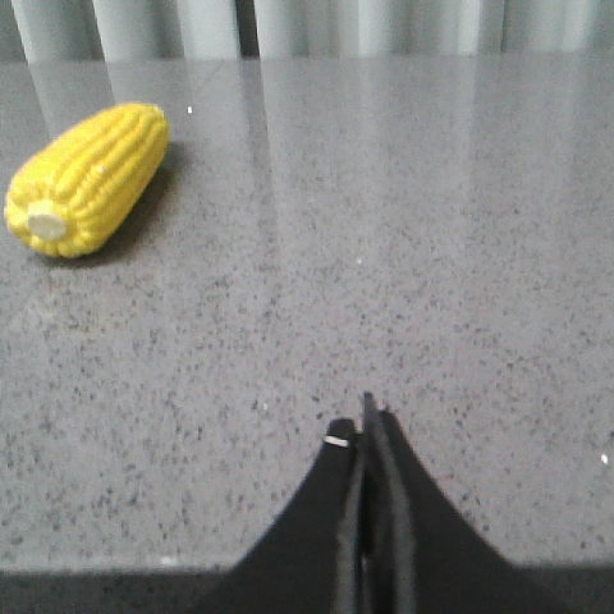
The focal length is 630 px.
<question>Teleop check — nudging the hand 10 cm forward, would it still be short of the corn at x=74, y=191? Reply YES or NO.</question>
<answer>YES.</answer>
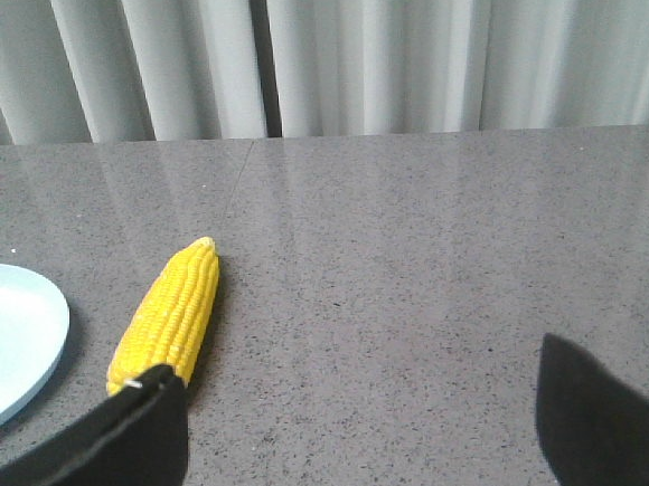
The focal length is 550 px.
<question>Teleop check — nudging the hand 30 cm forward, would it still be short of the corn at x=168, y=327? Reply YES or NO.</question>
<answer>NO.</answer>
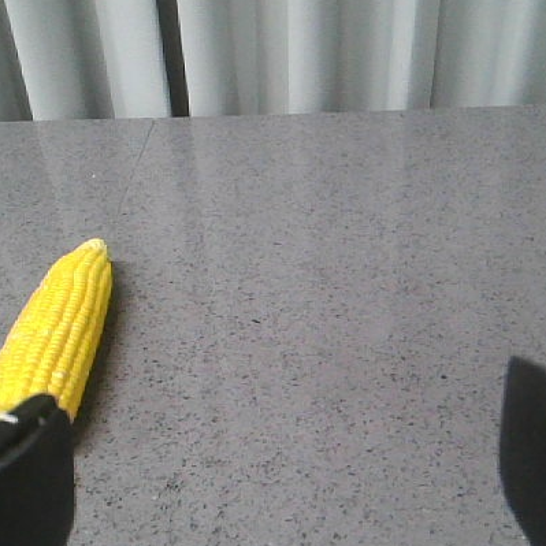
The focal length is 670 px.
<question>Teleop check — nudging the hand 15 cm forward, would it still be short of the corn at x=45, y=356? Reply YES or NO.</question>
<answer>YES.</answer>
